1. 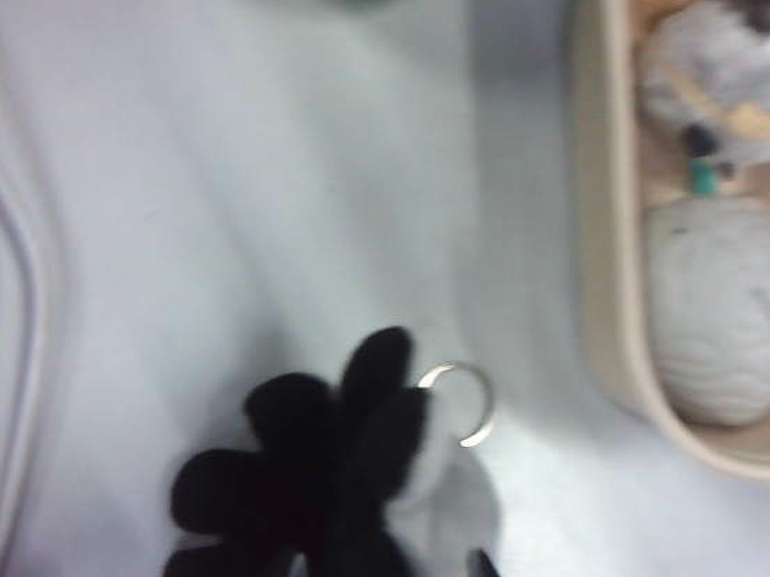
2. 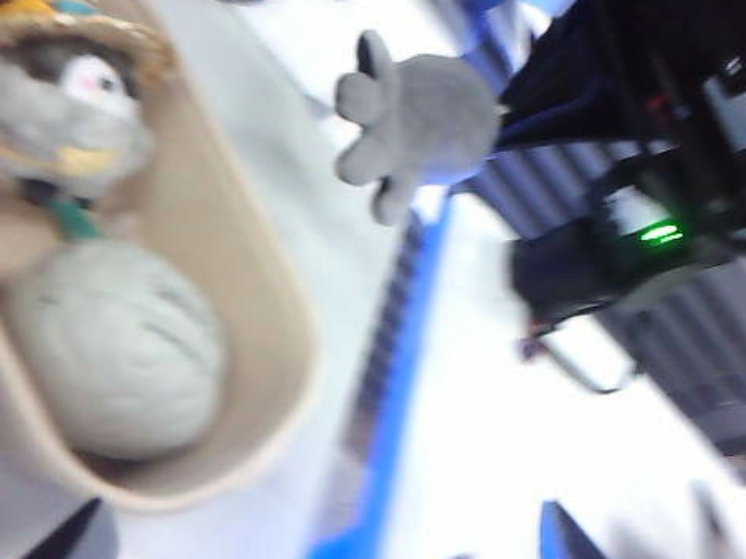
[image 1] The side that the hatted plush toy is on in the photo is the right.
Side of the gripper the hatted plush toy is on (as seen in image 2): left
